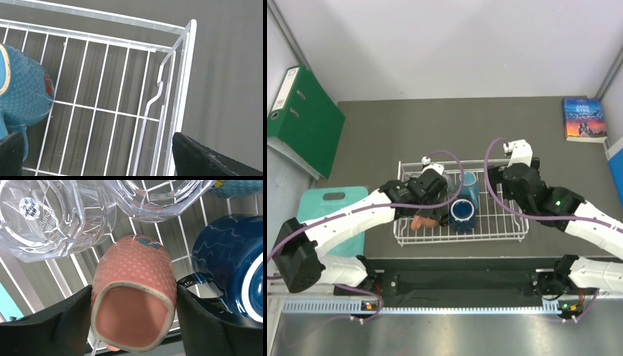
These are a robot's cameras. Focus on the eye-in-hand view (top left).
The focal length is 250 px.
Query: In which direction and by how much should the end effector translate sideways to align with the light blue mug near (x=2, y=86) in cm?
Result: left by 7.7
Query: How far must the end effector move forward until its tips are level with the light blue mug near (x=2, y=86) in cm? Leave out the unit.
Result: 5.9
